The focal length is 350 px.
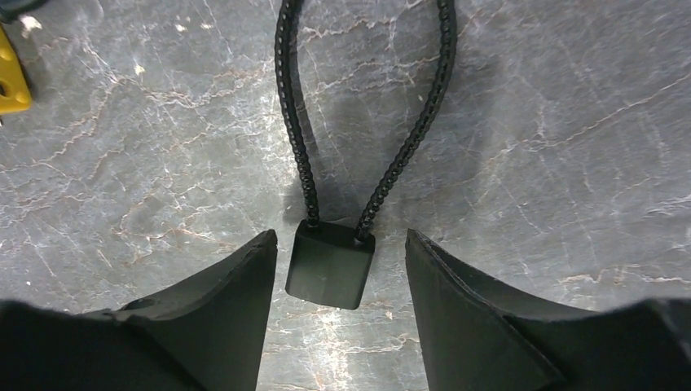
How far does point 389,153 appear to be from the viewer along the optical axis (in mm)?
139

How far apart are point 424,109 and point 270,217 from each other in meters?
0.083

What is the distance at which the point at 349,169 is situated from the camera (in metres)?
0.144

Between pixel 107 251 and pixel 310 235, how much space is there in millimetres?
122

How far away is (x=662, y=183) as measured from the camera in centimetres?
12.7

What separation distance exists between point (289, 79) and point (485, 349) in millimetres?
108

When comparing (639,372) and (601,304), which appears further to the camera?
(601,304)

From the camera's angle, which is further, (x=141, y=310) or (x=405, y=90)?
(x=405, y=90)

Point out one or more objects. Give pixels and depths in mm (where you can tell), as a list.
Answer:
- black block [330,265]: 144 mm
- looped black cord [418,132]

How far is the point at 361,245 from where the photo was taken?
0.474ft

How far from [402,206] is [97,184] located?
0.146 meters

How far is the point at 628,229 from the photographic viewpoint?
137 millimetres

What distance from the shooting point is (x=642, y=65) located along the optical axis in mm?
112

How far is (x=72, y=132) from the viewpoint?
0.158 metres

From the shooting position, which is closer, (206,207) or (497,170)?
(497,170)

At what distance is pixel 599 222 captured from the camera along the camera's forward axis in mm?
137

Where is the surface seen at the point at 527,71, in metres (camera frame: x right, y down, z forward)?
(0.062, -0.042, 0.118)

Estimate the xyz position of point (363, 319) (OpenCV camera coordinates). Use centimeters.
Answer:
(1.0, 6.3, 17.9)
